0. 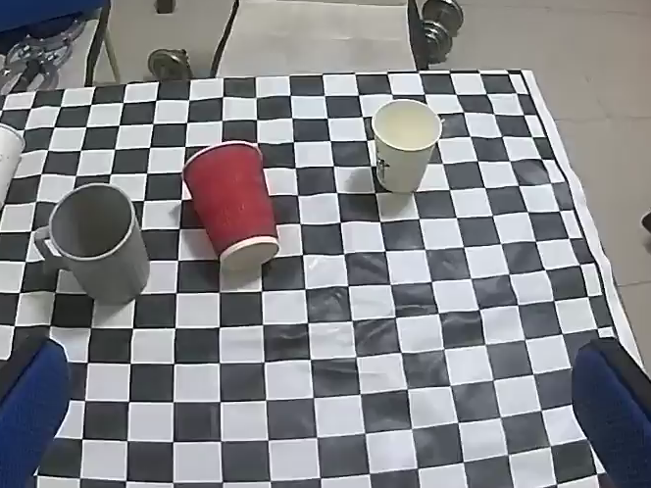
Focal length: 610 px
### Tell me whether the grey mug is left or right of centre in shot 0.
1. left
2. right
1

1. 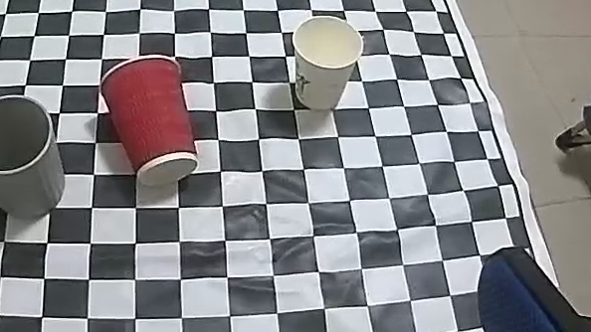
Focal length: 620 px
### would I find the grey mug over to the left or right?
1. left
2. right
1

